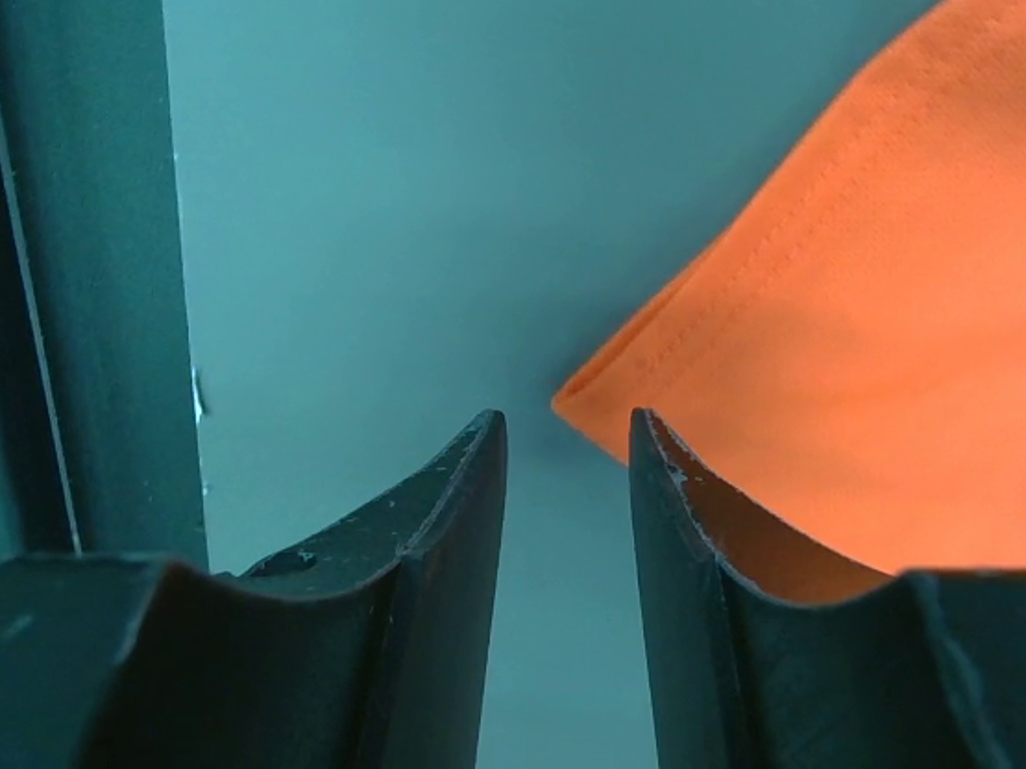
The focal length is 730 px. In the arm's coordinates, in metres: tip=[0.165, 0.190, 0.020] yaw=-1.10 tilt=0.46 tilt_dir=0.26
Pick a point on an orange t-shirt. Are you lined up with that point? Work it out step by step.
Orange t-shirt: pixel (919, 352)
Spot straight below the gripper: (561, 404)
Error right in the picture: about 0.077 m
Error up in the picture: about 0.012 m
Picture right, in the arm's axes = (cos(yaw), sin(yaw)) = (cos(-1.10), sin(-1.10)) = (0.454, -0.891)
Picture up, in the arm's axes = (-sin(yaw), cos(yaw)) = (0.891, 0.454)
Move = error right * picture right + error up * picture up = 0.077 * (0.454, -0.891) + 0.012 * (0.891, 0.454) = (0.046, -0.063) m
New position = tip + move = (0.165, 0.190) + (0.046, -0.063) = (0.211, 0.127) m
Distance to move = sqrt(0.046^2 + (-0.063)^2) = 0.078 m
Lined up (within 0.02 m)? 0.078 >= 0.02, so no
